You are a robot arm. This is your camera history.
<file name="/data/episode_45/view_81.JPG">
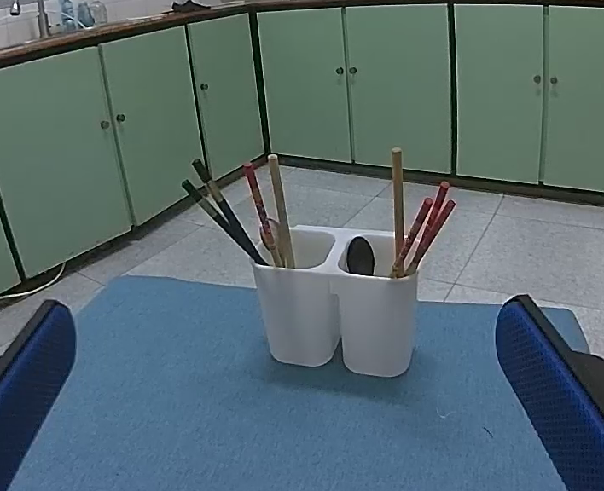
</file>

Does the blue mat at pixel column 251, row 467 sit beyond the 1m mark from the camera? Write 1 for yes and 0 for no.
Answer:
0
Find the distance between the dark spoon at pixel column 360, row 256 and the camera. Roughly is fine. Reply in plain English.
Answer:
The picture puts the dark spoon at pixel column 360, row 256 at a depth of 0.5m.
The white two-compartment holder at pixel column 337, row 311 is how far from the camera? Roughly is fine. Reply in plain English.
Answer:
The camera is separated from the white two-compartment holder at pixel column 337, row 311 by 0.5m.
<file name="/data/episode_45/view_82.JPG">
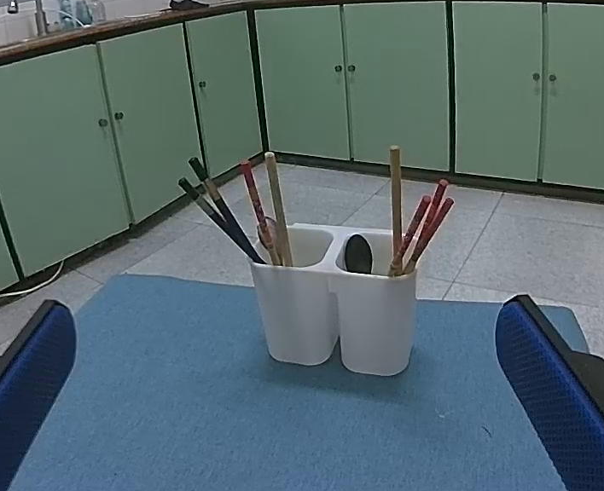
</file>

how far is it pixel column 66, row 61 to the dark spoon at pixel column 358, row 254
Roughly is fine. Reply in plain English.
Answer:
The 3D distance between pixel column 66, row 61 and the dark spoon at pixel column 358, row 254 comes to 1.4m.
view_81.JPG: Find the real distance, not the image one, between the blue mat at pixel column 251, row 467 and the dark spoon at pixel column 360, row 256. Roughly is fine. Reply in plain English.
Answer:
The direct distance between the blue mat at pixel column 251, row 467 and the dark spoon at pixel column 360, row 256 works out to 0.2m.
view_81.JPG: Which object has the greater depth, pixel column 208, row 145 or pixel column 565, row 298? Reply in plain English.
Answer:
Comparing how far pixel column 208, row 145 and pixel column 565, row 298 are from the camera, the farther is pixel column 208, row 145.
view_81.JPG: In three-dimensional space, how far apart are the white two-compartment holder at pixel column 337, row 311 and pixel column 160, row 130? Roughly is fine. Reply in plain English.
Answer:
The distance of the white two-compartment holder at pixel column 337, row 311 from pixel column 160, row 130 is about 1.6m.
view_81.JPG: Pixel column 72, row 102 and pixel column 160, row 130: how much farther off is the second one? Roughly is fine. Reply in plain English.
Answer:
Depth-wise, pixel column 160, row 130 exceeds pixel column 72, row 102 by 0.4m.
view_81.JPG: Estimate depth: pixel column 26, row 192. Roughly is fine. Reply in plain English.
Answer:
The camera sees pixel column 26, row 192 at a depth of 1.5m.
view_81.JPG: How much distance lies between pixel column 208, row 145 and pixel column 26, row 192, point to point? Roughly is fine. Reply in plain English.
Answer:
Straight-line distance, pixel column 208, row 145 to pixel column 26, row 192: 0.9m.
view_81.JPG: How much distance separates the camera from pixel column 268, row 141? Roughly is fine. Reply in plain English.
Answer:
The z-distance from the camera to pixel column 268, row 141 is 2.5m.
